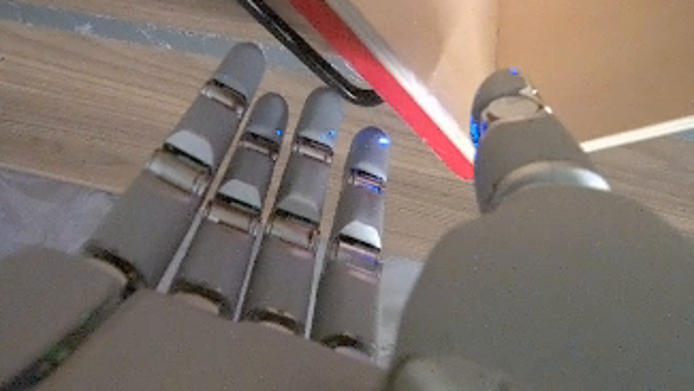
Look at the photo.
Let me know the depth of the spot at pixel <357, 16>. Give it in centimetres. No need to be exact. 14 cm
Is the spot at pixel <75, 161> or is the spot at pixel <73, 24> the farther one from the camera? the spot at pixel <75, 161>
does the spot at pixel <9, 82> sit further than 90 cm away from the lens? nope
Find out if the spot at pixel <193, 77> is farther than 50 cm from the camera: nope
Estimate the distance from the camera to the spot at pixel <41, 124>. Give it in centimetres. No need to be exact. 41 cm
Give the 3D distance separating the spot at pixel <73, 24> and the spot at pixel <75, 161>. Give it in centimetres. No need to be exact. 21 cm
